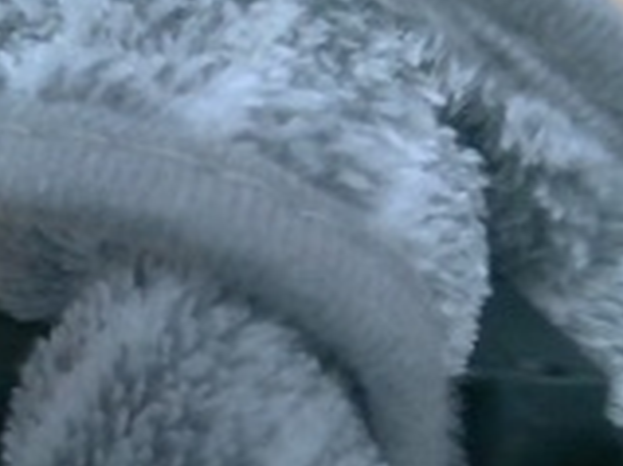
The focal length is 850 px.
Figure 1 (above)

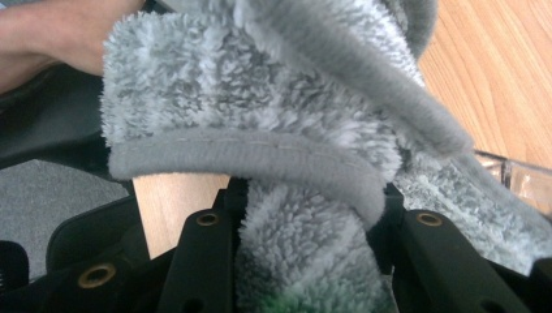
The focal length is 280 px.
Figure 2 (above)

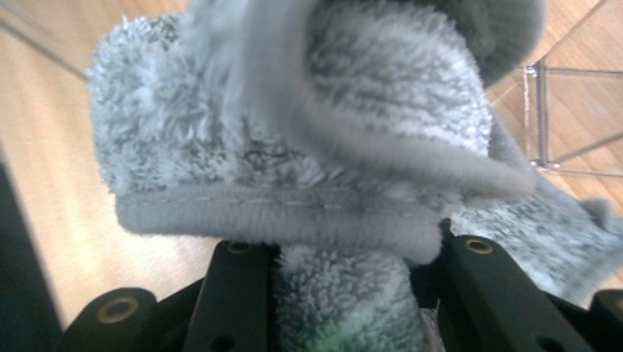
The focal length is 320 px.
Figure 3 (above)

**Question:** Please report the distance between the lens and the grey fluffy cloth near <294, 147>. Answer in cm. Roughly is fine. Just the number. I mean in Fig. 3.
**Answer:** 7

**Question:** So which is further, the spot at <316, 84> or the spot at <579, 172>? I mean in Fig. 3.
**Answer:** spot at <579, 172>

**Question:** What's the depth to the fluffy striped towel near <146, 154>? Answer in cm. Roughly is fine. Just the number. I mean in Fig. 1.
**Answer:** 7

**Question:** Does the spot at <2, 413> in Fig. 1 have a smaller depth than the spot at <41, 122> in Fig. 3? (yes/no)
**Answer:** Yes.

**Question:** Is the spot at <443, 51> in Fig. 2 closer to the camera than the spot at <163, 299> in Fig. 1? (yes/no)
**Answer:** No.

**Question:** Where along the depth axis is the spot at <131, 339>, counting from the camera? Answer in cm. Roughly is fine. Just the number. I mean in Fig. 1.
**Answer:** 7

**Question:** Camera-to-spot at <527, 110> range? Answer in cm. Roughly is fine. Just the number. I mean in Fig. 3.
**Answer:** 14

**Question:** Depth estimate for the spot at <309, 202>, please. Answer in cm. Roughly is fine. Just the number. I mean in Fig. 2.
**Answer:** 7

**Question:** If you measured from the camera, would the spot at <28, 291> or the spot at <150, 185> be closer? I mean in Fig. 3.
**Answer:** spot at <150, 185>

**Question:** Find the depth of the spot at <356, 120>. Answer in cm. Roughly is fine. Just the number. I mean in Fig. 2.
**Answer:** 7

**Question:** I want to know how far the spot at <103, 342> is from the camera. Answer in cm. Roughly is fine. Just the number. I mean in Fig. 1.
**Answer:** 7

